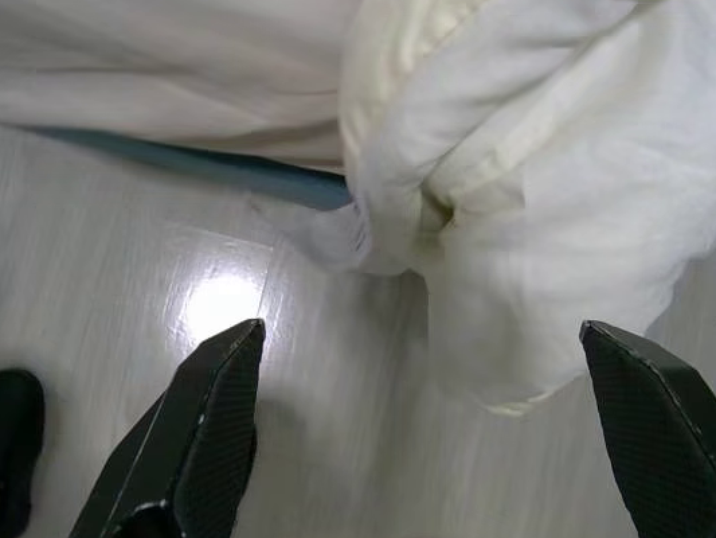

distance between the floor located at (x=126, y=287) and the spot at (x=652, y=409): 62.4 cm
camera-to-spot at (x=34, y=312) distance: 61.8 cm
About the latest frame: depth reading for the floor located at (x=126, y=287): 62.8 cm
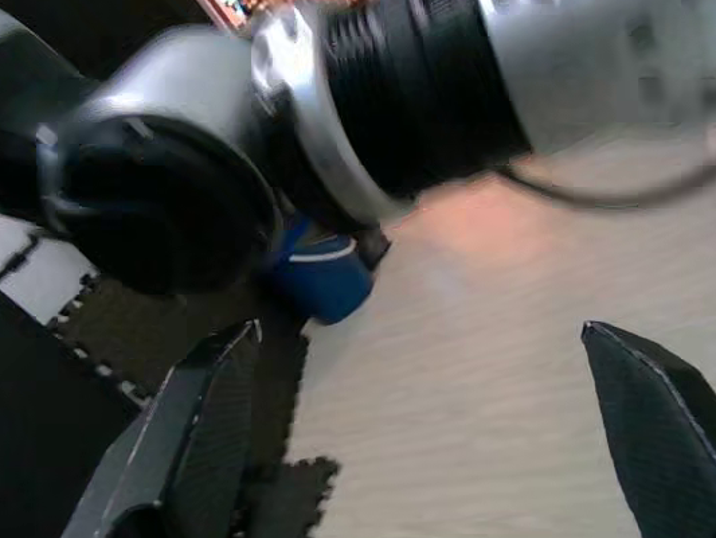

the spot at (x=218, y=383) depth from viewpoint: 8.6 cm
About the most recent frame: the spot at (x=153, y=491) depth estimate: 6.6 cm
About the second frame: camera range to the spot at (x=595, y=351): 10.4 cm
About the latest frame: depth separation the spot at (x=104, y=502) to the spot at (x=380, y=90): 7.2 cm
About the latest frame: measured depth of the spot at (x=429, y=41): 12.8 cm
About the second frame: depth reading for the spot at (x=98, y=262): 16.4 cm
